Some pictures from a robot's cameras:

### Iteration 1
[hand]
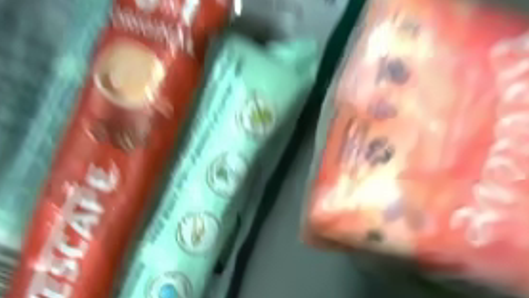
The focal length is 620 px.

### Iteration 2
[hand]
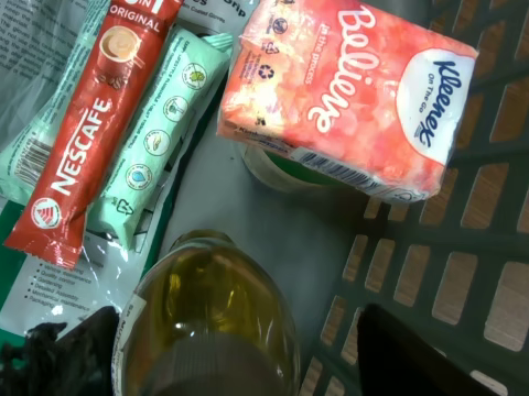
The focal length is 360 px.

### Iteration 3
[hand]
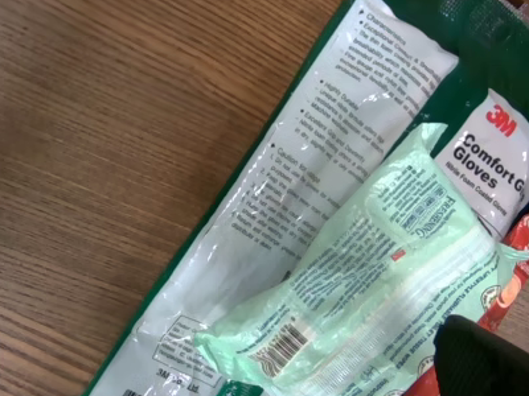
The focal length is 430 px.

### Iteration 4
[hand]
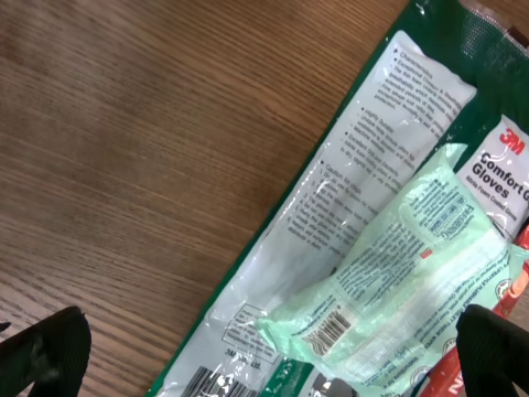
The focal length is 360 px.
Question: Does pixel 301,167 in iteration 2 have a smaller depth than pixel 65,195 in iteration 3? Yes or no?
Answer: Yes

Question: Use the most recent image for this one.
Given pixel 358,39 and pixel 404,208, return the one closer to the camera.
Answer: pixel 404,208

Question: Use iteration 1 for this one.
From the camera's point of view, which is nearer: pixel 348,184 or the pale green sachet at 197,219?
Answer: pixel 348,184

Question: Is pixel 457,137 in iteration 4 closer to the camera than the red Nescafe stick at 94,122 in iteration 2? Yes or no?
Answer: No

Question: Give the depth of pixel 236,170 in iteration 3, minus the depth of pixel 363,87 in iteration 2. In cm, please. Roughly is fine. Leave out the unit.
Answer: 8

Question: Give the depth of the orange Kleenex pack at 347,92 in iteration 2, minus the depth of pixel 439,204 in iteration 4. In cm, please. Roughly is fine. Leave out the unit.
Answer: -5

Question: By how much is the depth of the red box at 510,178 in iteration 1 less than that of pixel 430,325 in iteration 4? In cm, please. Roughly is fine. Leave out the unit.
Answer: 5

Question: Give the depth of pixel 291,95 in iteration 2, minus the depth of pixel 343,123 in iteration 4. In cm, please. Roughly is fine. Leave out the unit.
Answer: -7

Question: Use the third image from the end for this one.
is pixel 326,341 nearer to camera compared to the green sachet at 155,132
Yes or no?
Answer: No

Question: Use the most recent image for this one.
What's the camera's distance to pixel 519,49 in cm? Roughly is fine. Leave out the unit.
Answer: 19

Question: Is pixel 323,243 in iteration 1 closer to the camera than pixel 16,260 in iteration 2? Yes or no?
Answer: Yes

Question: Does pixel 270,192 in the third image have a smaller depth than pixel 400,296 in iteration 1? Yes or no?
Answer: Yes

